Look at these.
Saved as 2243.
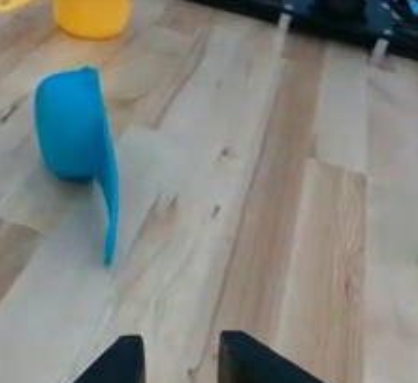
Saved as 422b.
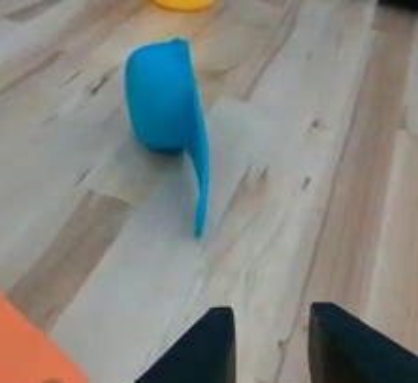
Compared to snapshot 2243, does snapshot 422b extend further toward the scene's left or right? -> Left
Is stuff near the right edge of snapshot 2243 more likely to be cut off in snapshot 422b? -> Yes
